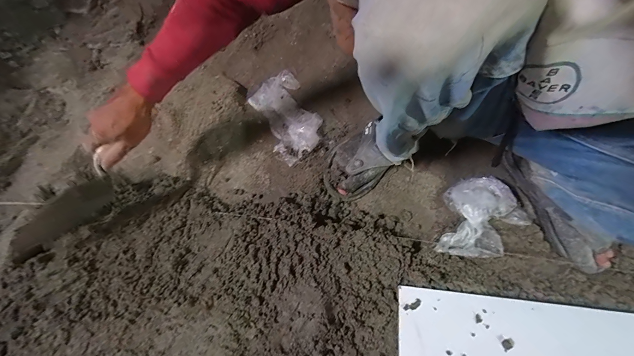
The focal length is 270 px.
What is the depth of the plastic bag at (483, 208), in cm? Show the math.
Edges: (434, 249), (531, 220)
True span ~ 18.9 cm
Apparent span = sqrt((531 - 434)**2 + (249 - 220)**2) = 101 px
Depth = focal length * true span / apparent span = 270 * 18.9 / 101 = 50.5 cm
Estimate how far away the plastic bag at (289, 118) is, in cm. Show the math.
Edges: (263, 81), (309, 152)
True span ~ 20.0 cm
Apparent span = sqrt((309 - 263)**2 + (152 - 81)**2) = 85 px
Depth = focal length * true span / apparent span = 270 * 20.0 / 85 = 63.5 cm
